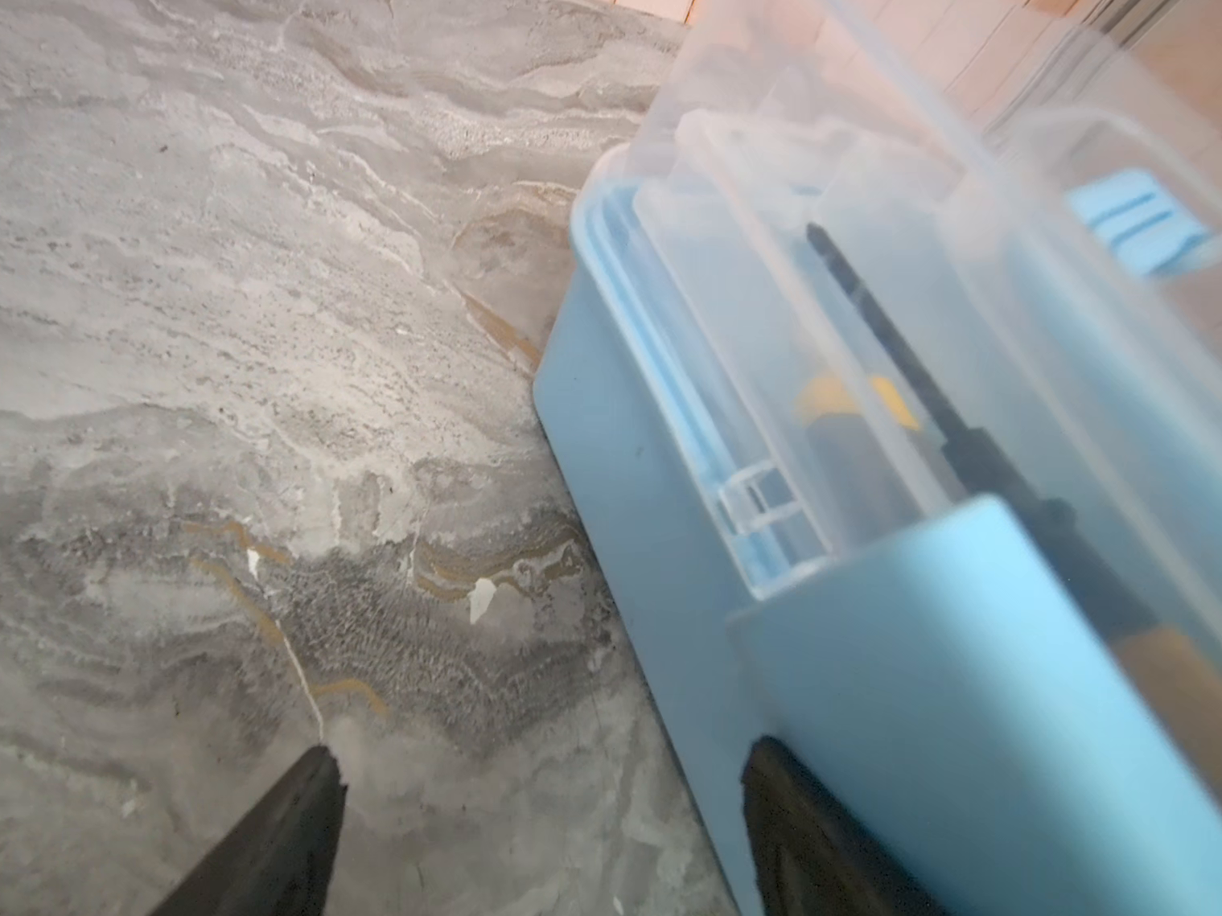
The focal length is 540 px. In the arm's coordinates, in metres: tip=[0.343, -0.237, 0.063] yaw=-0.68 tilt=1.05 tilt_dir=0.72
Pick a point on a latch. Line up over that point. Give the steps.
Latch: at (956, 677)
Going straight down, the gripper lands at: (478, 793)
Gap right in the image ≈ 0.031 m
Gap up in the image ≈ 0.006 m
Image right, in the arm's axes = (cos(yaw), sin(yaw)) = (cos(-0.68), sin(-0.68)) = (0.778, -0.629)
Image up, in the arm's axes = (-sin(yaw), cos(yaw)) = (0.629, 0.778)
Move = gap right × image right + gap up × image up = 0.031 × (0.778, -0.629) + 0.006 × (0.629, 0.778) = (0.028, -0.015) m
New position = tip + move = (0.343, -0.237) + (0.028, -0.015) = (0.371, -0.252) m
Distance to move = √(0.028² + (-0.015)²) = 0.032 m
Lined up to begin with (within 0.02 m)? 0.032 ≥ 0.02, so no
